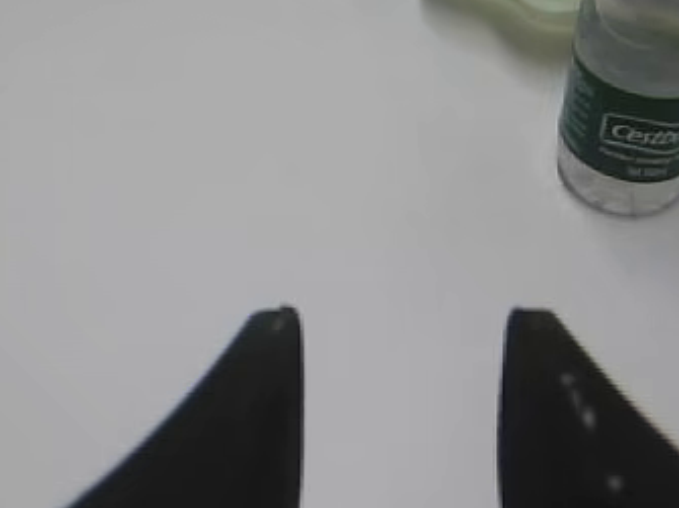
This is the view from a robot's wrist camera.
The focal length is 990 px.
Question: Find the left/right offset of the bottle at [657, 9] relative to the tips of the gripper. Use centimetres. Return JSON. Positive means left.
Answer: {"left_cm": -9.8}

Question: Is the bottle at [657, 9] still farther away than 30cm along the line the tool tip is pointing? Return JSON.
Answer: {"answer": false}

